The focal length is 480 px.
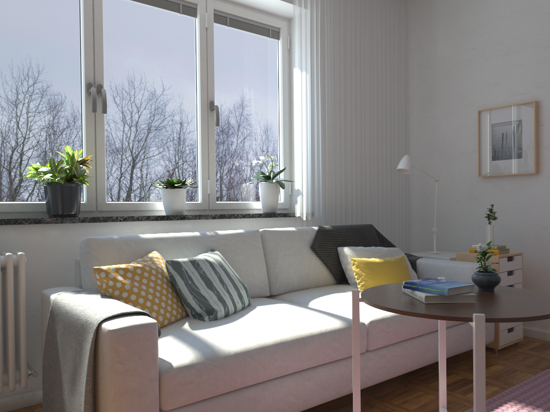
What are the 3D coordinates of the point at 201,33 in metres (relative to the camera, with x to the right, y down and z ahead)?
(-0.50, -1.23, 3.23)

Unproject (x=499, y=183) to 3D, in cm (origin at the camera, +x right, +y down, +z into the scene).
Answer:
(173, -24, 366)

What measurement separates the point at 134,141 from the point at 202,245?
890 millimetres

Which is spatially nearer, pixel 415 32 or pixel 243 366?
pixel 243 366

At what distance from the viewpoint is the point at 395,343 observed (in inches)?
95.0

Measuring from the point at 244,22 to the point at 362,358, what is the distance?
2504 millimetres

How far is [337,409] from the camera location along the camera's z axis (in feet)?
7.48

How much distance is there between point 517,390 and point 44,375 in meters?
2.28

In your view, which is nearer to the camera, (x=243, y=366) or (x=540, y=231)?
(x=243, y=366)

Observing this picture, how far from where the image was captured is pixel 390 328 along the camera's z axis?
2344 mm

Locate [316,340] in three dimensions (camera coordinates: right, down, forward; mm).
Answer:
(179, 541, 2043)

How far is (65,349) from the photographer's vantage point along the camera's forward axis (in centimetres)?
182

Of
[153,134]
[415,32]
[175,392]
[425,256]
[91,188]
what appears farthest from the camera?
[415,32]

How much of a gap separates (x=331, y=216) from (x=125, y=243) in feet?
5.68

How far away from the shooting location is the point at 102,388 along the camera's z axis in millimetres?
1558

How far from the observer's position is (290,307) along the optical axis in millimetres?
2433

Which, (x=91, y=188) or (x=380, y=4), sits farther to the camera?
(x=380, y=4)

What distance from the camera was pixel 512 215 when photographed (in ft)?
11.8

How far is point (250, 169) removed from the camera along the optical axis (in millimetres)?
3531

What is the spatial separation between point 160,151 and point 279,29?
4.62 feet

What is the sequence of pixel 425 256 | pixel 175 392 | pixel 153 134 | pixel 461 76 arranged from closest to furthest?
pixel 175 392, pixel 153 134, pixel 425 256, pixel 461 76

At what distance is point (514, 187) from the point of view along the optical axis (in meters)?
3.58

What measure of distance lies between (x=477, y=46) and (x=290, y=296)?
2.57 metres
